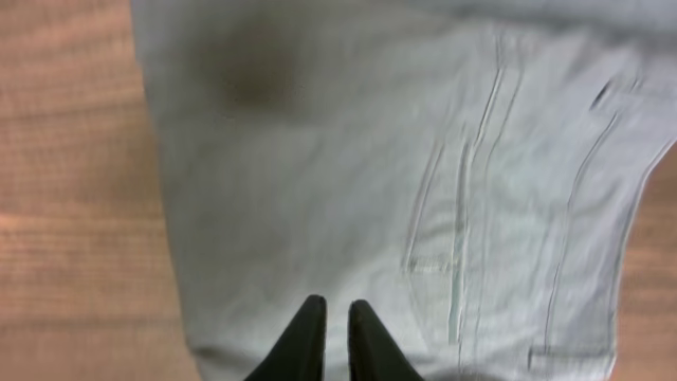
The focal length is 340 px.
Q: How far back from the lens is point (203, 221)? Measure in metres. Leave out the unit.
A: 0.192
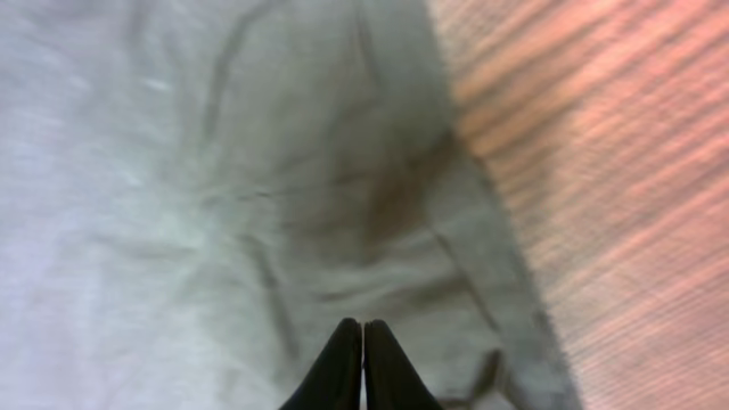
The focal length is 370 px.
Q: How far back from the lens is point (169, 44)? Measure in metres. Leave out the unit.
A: 0.121
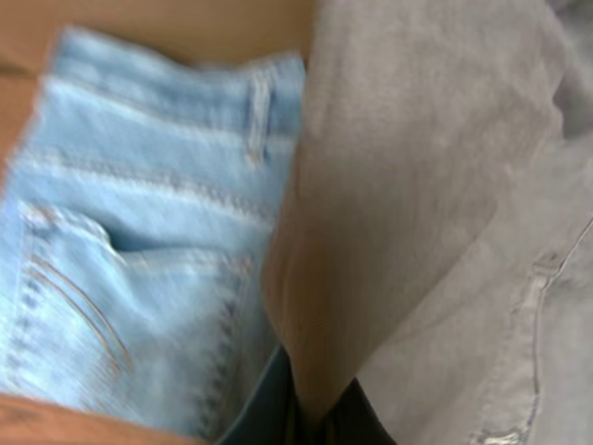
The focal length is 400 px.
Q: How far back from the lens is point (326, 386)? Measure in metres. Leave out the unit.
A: 0.072
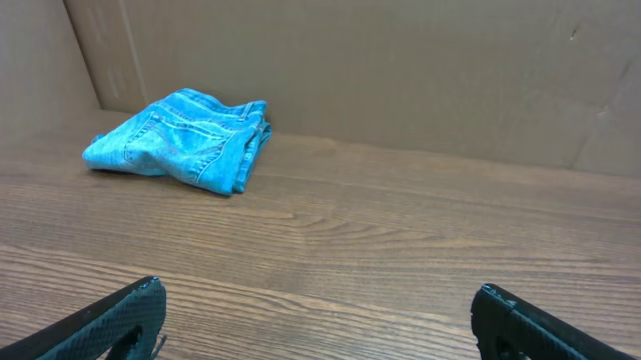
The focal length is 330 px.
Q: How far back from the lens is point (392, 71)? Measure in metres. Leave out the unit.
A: 0.536
